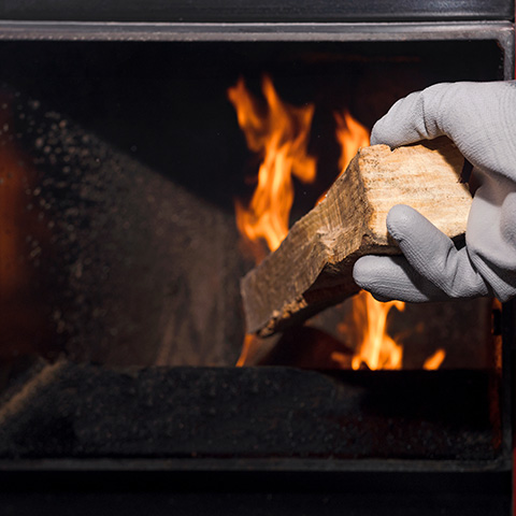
Question: What depth would a depth sensor at the camera report for the split firewood log at (x=353, y=230) in inches? Reply in plain English.
Answer: The split firewood log at (x=353, y=230) has a depth from the camera of 24.2 inches.

